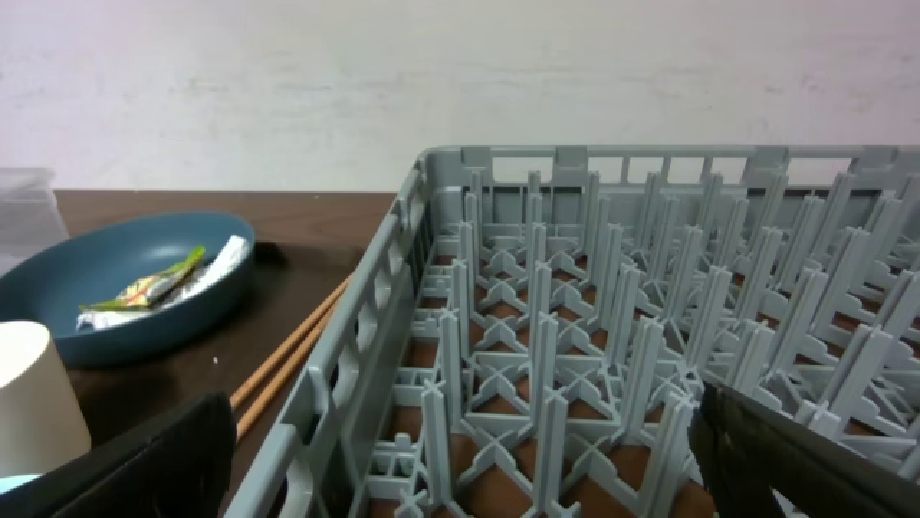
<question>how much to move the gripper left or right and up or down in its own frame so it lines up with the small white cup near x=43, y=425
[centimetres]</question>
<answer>22.3 cm to the left and 11.5 cm down.</answer>
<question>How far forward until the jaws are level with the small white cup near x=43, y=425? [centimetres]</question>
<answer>Around 11.6 cm.</answer>
